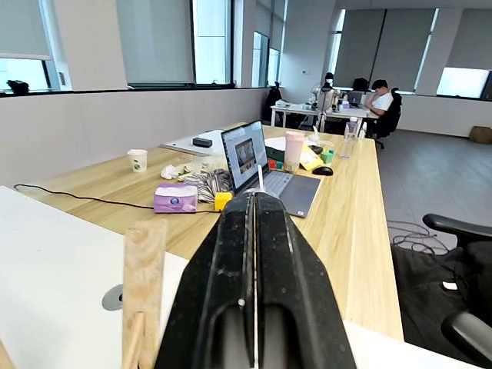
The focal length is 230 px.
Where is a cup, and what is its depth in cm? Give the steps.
Location: (137, 155)
Endpoints: (137, 149), (137, 172)
Size in the image = 172 - 149 = 23 px
True size ≈ 10.3 cm
Distance = focal length × true size / size in the image = 230 × 10.3 / 23 = 103.0 cm
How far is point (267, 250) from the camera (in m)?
0.062
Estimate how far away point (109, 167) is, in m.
1.083
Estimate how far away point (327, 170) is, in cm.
112.5
